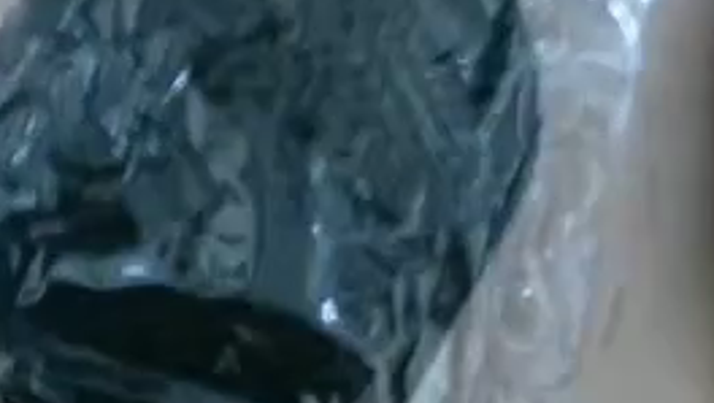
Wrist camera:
Let me know the depth of point x=485, y=239.
A: 0.078m B: 0.136m C: 0.237m
B: 0.136m

Which is the far one, point x=320, y=63 or point x=642, y=269?
A: point x=320, y=63 B: point x=642, y=269
B: point x=642, y=269

Check whether the distance from the camera to point x=520, y=380 is below 0.07m.
A: Yes B: No
B: No

Please report the distance between the lens and point x=550, y=179.
A: 0.146m B: 0.264m
A: 0.146m

Of point x=328, y=355 and point x=585, y=396, which lies nearer to the camera?
A: point x=328, y=355 B: point x=585, y=396
A: point x=328, y=355

